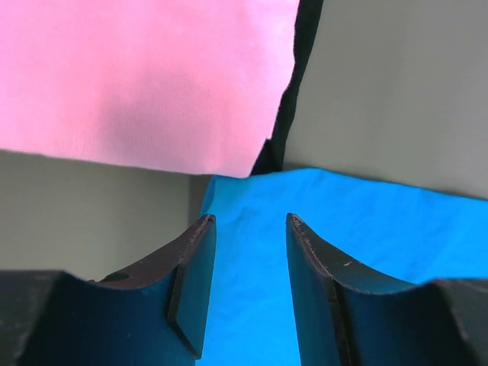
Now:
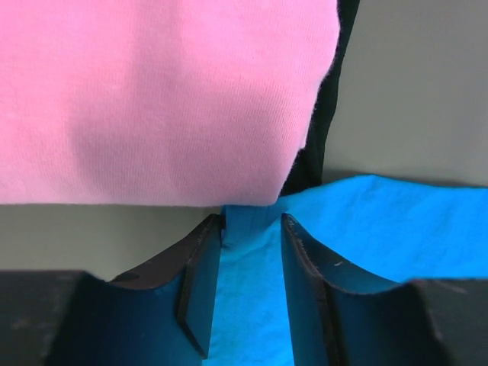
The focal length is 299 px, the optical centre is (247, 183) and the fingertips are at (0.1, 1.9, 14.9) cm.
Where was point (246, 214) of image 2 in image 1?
[226, 185]
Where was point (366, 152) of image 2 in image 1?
[315, 150]
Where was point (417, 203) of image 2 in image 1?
[352, 192]
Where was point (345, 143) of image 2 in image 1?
[300, 141]
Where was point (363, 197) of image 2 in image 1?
[313, 184]
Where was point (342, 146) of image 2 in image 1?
[298, 144]
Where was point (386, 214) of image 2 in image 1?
[329, 199]
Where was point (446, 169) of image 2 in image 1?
[372, 168]
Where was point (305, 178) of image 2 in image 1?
[270, 163]
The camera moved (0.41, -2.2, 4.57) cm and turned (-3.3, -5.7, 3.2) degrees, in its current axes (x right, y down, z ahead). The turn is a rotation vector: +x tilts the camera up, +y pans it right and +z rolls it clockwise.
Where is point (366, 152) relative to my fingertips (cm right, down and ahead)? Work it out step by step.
Match in image 1: (315, 150)
Lens distortion: small
Corrected for the turn = (315, 150) rotated by (3.3, 5.7, -3.2) degrees = (345, 127)
Shift in y = 127 - 152 = -25 px
Pixels from centre = 127 - 183 = -56 px
Depth = (focal length * move down - pixels from centre * move ahead) / shift = (299 * (-2.2) - (-56) * 4.57) / (-25) = (-657.8 - (-255.92)) / (-25) = -401.88 / (-25) = 16.1 cm
Right of the camera = (x - centre x) * depth / focal length = (366 - 247) * 16.1 / 299 = 6.4 cm
Down from the camera = (y - centre y) * depth / focal length = (152 - 183) * 16.1 / 299 = -1.7 cm
Offset = (right, down, depth) - fingertips = (6.4, -1.7, 16.1) - (0.1, 1.9, 14.9) = (6.3, -3.6, 1.2) cm
Between the fingers? no
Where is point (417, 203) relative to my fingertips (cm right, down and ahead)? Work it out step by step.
Match in image 1: (352, 192)
Lens distortion: small
Corrected for the turn = (352, 192) rotated by (3.3, 5.7, -3.2) degrees = (387, 168)
Shift in y = 168 - 203 = -35 px
Pixels from centre = 168 - 183 = -15 px
Depth = (focal length * move down - pixels from centre * move ahead) / shift = (299 * (-2.2) - (-15) * 4.57) / (-35) = (-657.8 - (-68.55)) / (-35) = -589.25 / (-35) = 16.8 cm
Right of the camera = (x - centre x) * depth / focal length = (417 - 247) * 16.8 / 299 = 9.6 cm
Down from the camera = (y - centre y) * depth / focal length = (203 - 183) * 16.8 / 299 = 1.1 cm
Offset = (right, down, depth) - fingertips = (9.6, 1.1, 16.8) - (0.1, 1.9, 14.9) = (9.5, -0.8, 1.9) cm
Between the fingers? no
